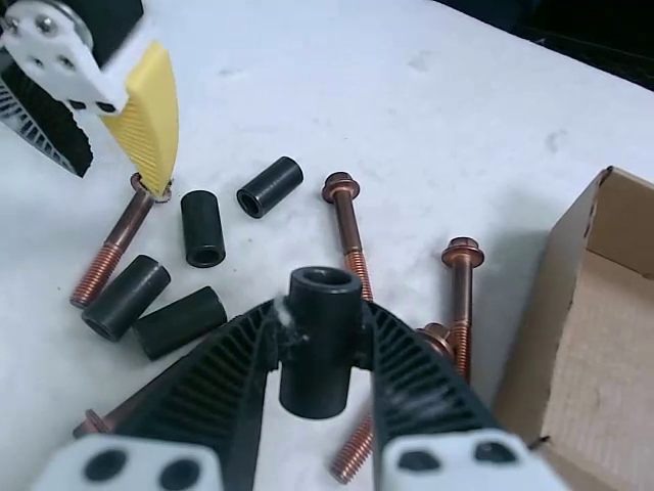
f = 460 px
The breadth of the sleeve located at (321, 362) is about two centimetres.
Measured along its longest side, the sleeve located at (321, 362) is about four centimetres.
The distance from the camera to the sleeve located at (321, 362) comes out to twelve centimetres.
